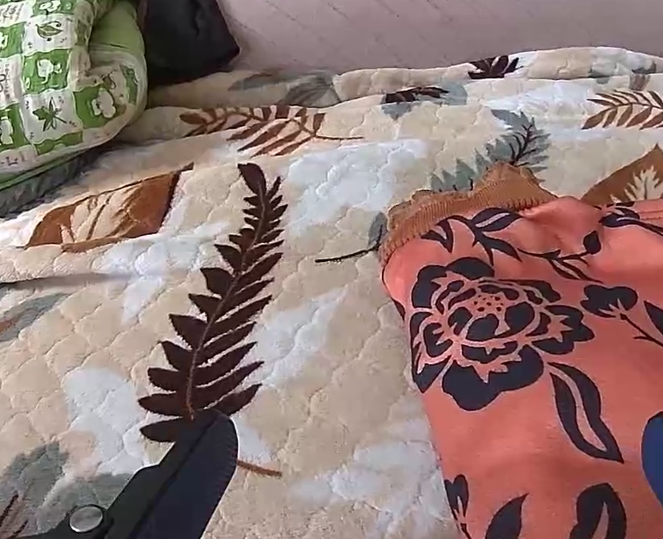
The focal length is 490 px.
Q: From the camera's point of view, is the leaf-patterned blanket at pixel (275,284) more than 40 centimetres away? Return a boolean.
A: False
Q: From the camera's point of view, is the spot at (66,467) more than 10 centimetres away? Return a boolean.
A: True
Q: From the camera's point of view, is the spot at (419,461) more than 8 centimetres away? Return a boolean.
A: True
